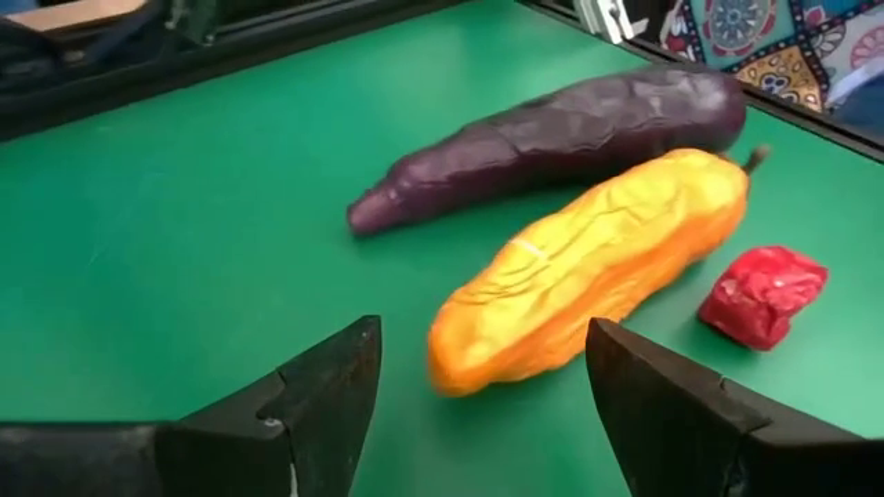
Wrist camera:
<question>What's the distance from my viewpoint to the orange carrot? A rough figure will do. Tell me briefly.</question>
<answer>Estimated at 0.12 m.</answer>
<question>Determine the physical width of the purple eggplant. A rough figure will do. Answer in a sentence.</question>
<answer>I'd estimate 0.03 m.</answer>
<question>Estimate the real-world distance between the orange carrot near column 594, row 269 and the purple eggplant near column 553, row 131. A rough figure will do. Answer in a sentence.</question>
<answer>That's roughly 0.06 m.</answer>
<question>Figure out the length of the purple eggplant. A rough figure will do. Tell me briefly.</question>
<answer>Maybe 0.14 m.</answer>
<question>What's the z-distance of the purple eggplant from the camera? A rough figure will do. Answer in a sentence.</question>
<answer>Its depth is about 0.16 m.</answer>
